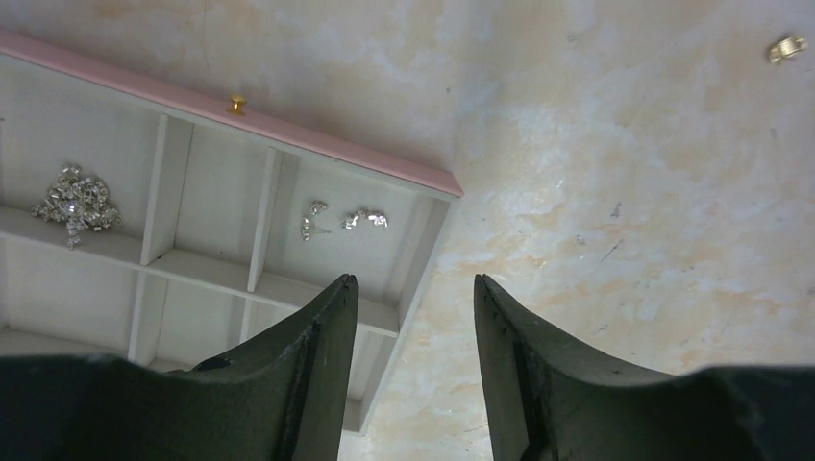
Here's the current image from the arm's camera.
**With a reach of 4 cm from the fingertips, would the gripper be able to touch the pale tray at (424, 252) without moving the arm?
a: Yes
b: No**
b: No

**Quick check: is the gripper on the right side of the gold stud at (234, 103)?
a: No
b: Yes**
b: Yes

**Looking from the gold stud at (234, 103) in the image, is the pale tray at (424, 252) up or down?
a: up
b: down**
b: down

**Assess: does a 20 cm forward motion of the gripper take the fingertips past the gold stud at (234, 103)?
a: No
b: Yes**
b: Yes

